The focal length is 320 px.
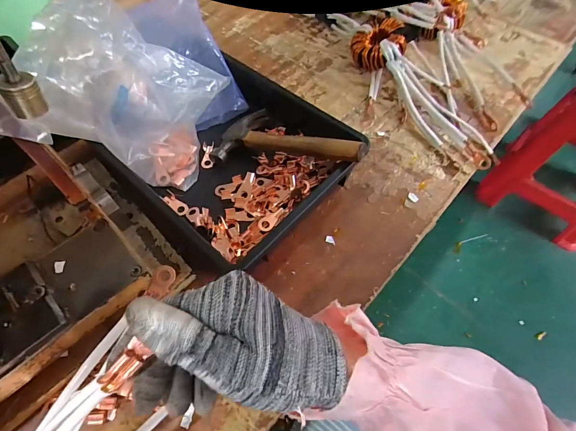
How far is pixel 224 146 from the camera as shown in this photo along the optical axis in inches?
18.45

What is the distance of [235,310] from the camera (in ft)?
0.543

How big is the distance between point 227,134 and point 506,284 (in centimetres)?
96.9

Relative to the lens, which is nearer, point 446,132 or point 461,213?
point 446,132

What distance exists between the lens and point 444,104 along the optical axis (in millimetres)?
530

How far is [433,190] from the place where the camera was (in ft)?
1.491

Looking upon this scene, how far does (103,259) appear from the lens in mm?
316

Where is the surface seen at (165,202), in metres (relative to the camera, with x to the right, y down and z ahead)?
(-0.166, -0.018, 0.438)

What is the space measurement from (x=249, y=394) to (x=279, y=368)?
0.018m

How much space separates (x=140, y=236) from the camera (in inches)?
16.11

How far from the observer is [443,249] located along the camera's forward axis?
3.800ft

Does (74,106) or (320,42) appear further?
(320,42)

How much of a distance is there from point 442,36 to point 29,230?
72.2 centimetres

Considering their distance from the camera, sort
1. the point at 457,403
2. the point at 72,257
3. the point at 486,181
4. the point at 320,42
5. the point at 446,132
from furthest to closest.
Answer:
the point at 486,181 > the point at 320,42 > the point at 446,132 > the point at 72,257 > the point at 457,403

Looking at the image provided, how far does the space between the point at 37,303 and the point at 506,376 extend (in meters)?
0.389

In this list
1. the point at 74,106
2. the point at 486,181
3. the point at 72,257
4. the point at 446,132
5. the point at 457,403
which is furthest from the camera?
the point at 486,181

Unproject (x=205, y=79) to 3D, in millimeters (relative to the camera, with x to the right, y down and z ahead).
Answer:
(-118, -195, 463)

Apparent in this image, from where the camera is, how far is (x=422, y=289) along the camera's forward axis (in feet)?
3.394

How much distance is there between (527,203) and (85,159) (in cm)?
135.4

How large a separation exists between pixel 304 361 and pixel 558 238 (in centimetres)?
141.1

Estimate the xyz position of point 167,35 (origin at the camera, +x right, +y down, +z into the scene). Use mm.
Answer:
(-183, -274, 490)

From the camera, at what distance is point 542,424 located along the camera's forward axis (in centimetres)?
21.9

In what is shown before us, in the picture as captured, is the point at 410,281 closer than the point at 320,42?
No
